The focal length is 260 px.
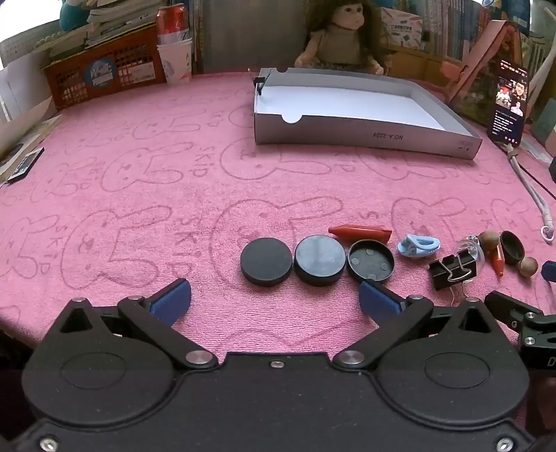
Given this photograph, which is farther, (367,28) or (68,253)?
(367,28)

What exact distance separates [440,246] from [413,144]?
0.144 meters

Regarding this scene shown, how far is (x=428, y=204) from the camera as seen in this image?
214 mm

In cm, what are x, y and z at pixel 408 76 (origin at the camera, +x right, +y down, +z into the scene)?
(32.8, -35.7, 51.8)

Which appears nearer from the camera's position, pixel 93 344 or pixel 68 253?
pixel 93 344

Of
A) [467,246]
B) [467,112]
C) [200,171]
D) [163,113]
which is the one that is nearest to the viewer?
[467,246]

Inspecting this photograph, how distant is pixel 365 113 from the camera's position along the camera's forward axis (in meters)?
0.346

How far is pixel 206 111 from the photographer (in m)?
0.343

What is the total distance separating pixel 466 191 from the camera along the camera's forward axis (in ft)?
0.758

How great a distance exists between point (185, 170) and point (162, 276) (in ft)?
0.393

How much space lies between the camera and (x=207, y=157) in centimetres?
25.6

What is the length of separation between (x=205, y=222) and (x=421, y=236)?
16.5 cm

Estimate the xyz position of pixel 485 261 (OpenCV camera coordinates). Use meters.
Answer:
(0.178, 0.036, 0.166)

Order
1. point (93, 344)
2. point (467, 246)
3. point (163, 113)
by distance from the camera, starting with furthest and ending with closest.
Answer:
point (163, 113) > point (467, 246) > point (93, 344)

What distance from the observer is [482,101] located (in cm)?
36.1

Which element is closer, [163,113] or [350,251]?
[350,251]

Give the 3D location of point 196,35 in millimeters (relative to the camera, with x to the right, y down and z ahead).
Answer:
(-181, -410, 454)

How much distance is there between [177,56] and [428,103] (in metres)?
0.492

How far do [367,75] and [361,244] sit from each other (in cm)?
39.3

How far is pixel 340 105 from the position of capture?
0.363m

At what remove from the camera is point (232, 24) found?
17.86 inches

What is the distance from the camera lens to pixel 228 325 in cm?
14.0
